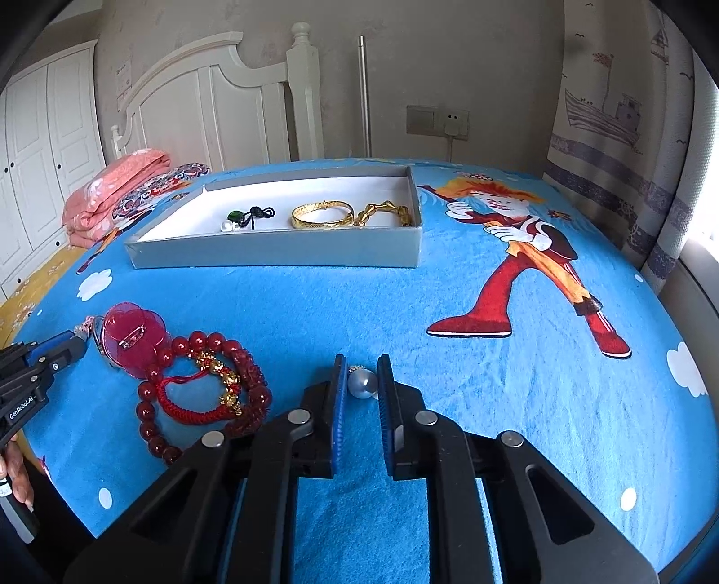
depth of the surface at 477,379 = 0.126 metres
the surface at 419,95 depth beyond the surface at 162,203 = 0.208 metres
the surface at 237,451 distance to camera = 0.062 metres
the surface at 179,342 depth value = 0.133 metres
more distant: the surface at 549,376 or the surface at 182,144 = the surface at 182,144
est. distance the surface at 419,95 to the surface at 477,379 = 0.786 metres
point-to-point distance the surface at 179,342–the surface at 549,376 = 0.208 metres
